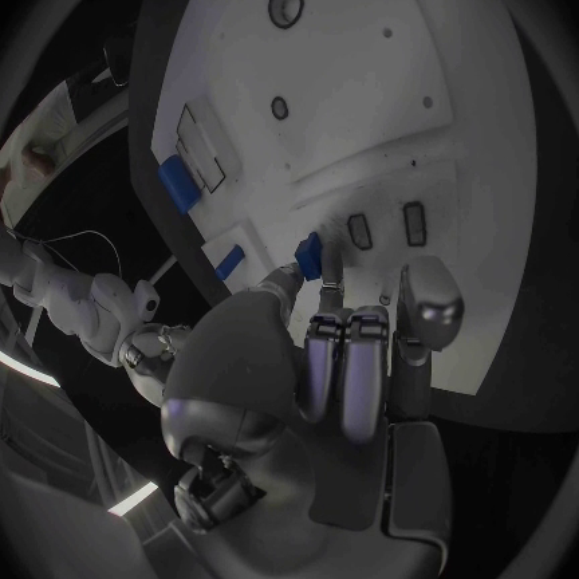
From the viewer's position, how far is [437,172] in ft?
0.214

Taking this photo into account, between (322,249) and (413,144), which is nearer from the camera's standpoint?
(413,144)

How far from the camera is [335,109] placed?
0.253 ft

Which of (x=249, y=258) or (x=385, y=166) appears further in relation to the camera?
(x=249, y=258)

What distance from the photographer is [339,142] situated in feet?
0.288

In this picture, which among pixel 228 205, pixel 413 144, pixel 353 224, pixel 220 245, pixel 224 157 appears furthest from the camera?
pixel 220 245

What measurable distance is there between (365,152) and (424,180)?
0.036 metres

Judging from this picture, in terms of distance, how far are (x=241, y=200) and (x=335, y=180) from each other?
107 millimetres

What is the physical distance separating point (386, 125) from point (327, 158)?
3.9 cm

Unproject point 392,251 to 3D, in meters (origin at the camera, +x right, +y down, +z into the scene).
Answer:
(0.068, -0.021, 0.110)

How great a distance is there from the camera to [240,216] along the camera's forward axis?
199 millimetres

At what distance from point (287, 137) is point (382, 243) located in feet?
0.275

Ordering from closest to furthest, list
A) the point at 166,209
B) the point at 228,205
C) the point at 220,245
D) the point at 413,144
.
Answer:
the point at 413,144
the point at 228,205
the point at 220,245
the point at 166,209

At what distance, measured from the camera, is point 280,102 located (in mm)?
90

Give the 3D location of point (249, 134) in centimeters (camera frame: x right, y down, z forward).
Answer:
(-3.2, -10.1, 12.6)

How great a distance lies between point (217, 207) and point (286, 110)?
0.151 meters

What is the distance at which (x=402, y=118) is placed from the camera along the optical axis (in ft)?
0.202

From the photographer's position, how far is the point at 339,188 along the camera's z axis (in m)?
0.112

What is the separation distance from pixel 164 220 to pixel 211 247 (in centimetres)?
28.4

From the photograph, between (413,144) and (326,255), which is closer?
(413,144)

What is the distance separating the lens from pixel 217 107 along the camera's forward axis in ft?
0.402

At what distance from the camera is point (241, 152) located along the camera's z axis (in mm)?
141

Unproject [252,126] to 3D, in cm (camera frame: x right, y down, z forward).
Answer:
(-2.9, -10.2, 12.0)
